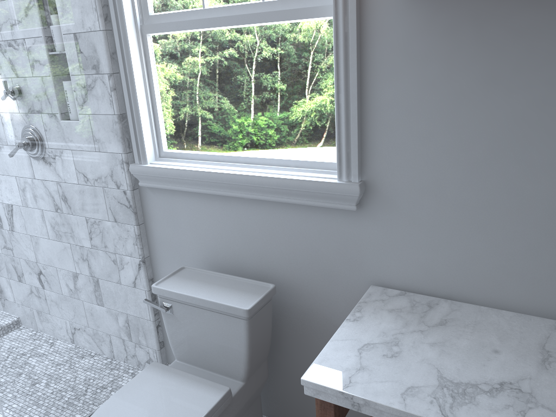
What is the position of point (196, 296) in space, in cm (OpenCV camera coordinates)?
(-29, 32, 173)

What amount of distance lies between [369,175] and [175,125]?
12.8 metres

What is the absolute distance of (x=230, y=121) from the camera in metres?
13.7

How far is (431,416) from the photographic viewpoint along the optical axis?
1068mm

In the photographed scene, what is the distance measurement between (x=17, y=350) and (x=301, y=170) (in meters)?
3.42

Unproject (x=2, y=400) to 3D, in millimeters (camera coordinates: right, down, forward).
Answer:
(-1982, 1384, 3463)

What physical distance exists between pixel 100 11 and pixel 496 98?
1.45 meters

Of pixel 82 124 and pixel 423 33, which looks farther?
pixel 82 124

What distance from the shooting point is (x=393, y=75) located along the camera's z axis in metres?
1.41

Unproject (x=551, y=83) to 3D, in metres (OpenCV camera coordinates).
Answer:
(0.69, -0.32, 1.22)

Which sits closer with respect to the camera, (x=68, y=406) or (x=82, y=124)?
(x=68, y=406)

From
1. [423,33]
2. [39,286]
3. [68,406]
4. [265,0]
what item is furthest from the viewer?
[39,286]

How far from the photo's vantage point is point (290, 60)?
13334 mm

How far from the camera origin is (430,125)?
4.60 feet

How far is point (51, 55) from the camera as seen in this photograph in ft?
15.4

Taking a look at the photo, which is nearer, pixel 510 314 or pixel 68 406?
pixel 510 314

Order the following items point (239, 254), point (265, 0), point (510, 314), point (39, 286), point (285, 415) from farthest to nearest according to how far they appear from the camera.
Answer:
point (39, 286) > point (285, 415) > point (239, 254) > point (265, 0) > point (510, 314)

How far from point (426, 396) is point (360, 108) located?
32.9 inches

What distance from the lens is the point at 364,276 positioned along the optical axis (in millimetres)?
1673

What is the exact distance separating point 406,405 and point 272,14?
4.02ft

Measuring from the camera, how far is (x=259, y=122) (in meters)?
13.7

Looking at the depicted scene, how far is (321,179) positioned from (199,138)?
12.5 m

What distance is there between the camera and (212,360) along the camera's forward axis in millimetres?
1806
